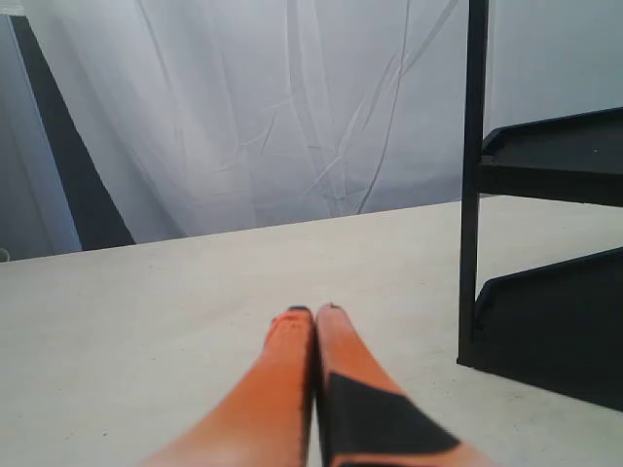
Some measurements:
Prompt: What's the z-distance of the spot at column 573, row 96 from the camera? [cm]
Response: 76.9 cm

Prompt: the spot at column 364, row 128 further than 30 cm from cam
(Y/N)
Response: Y

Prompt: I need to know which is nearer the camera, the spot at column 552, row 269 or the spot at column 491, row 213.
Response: the spot at column 552, row 269

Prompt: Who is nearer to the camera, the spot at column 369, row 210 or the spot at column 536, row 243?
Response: the spot at column 536, row 243

